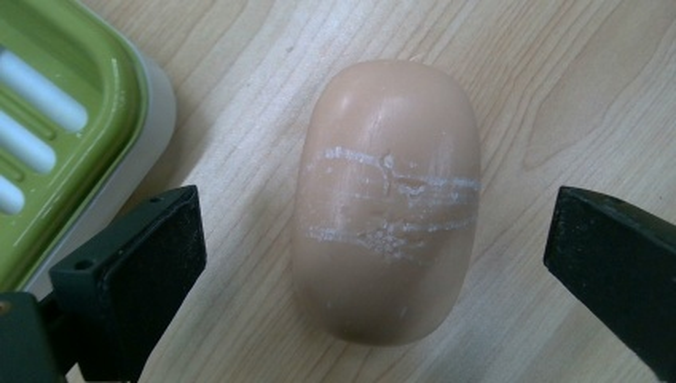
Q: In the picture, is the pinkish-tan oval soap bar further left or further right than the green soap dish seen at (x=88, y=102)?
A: right
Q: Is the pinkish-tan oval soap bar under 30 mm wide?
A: no
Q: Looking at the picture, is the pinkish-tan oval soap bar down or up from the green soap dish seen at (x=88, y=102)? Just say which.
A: down
